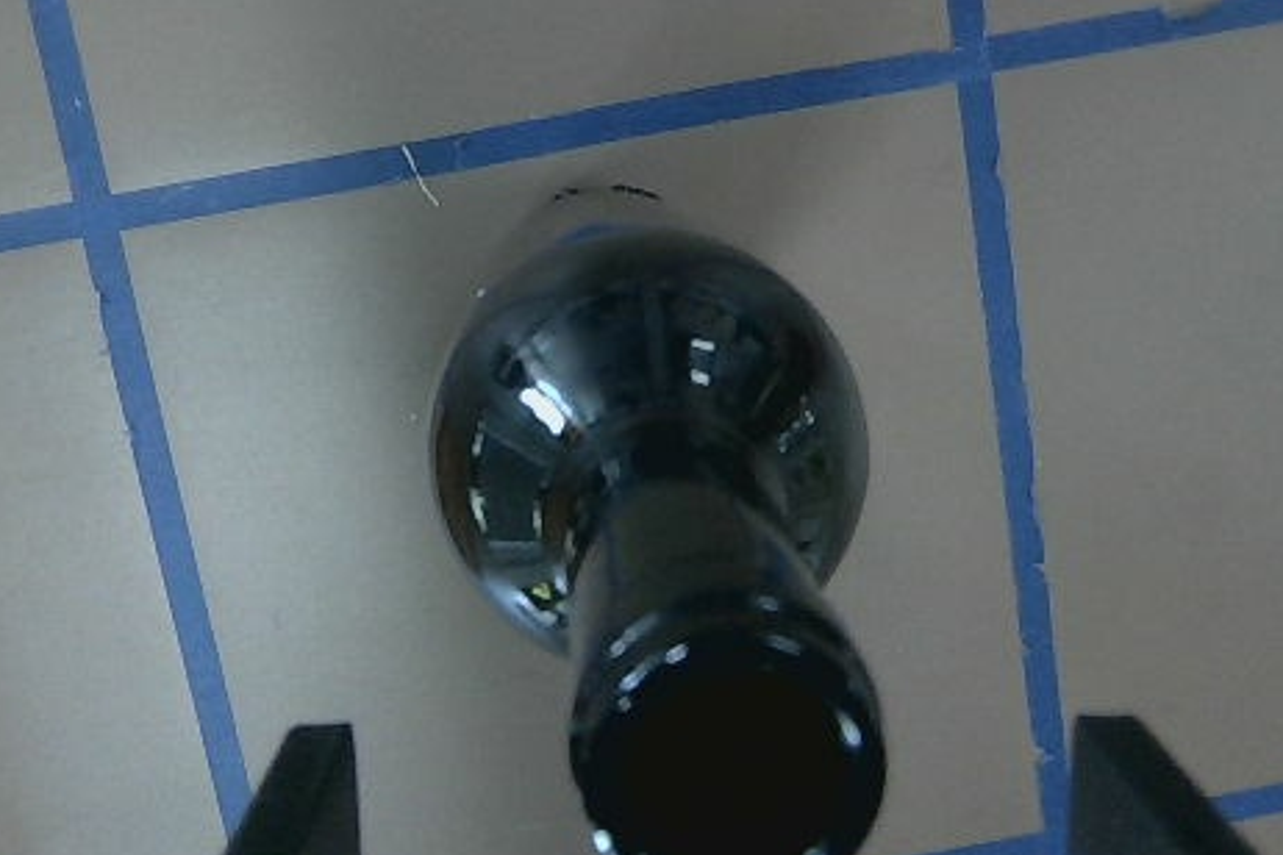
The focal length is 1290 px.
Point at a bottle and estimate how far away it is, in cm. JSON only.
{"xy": [645, 415], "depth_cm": 18.4}
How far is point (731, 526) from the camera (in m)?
0.143
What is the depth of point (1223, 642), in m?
0.390
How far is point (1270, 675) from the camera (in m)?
0.392
